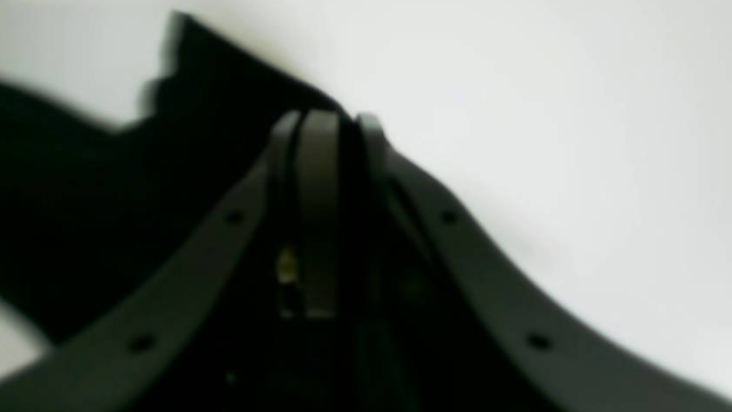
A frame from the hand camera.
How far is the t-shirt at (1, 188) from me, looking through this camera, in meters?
0.261 m
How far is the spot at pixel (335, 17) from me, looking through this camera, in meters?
0.231 m
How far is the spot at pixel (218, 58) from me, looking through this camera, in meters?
0.237 m
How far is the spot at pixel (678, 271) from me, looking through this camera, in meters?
0.182 m
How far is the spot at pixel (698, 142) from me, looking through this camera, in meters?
0.181 m
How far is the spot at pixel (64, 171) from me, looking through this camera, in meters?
0.253 m
